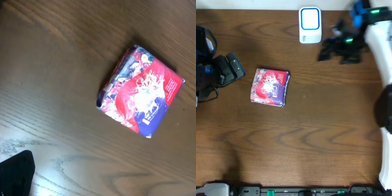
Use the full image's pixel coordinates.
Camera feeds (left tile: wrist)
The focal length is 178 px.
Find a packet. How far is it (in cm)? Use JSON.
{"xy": [140, 89], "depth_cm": 30.0}
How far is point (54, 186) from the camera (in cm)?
33.5
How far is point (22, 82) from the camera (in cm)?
29.6
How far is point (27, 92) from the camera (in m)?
0.301
